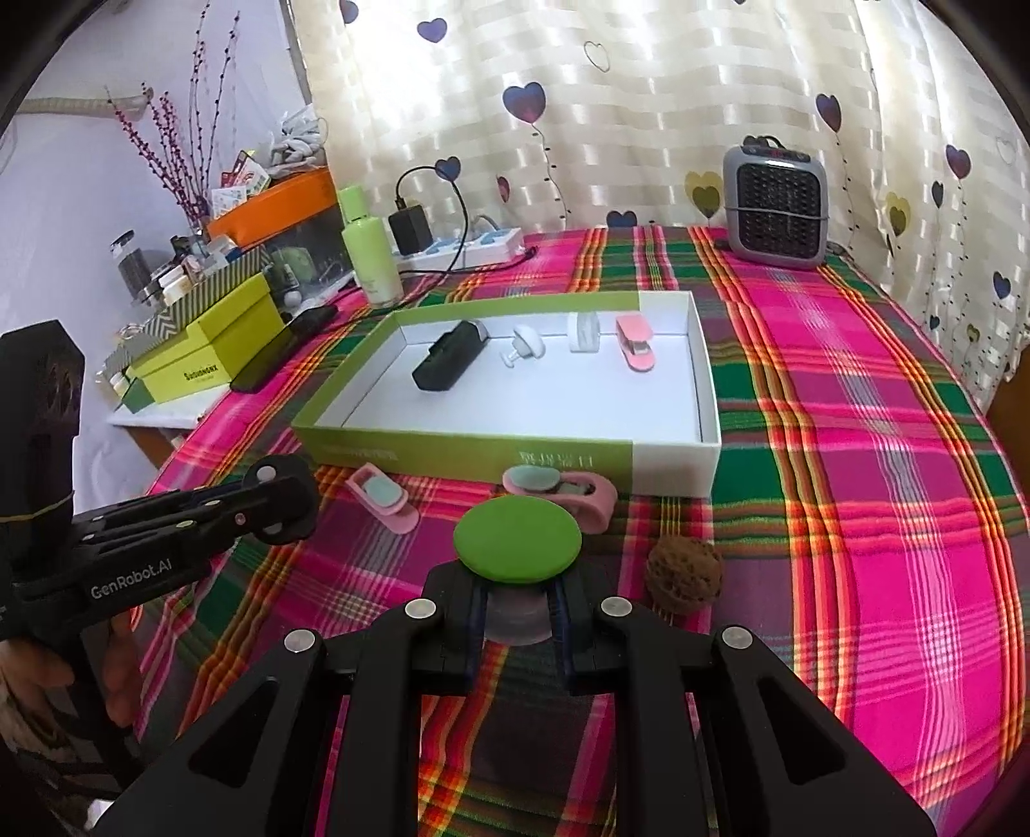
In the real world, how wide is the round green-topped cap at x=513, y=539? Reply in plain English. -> About 3.3 cm.
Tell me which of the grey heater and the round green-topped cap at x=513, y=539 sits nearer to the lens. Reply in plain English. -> The round green-topped cap is nearer.
